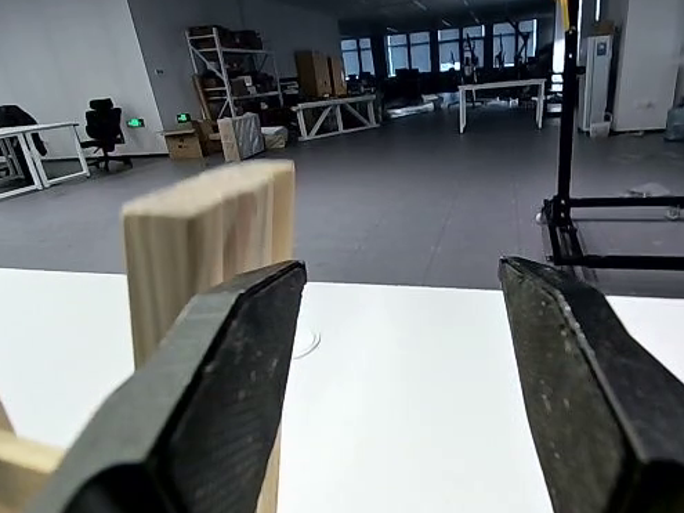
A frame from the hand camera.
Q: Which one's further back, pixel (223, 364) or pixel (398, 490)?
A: pixel (398, 490)
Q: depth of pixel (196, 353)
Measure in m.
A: roughly 0.063m
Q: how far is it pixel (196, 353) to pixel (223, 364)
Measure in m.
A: roughly 0.004m
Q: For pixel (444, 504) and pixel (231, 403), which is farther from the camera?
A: pixel (444, 504)
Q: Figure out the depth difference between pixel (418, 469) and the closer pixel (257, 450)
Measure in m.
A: roughly 0.218m
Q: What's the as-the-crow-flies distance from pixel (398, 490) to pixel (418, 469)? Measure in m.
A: roughly 0.020m
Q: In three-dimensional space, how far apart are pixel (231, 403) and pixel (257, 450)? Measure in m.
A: roughly 0.016m
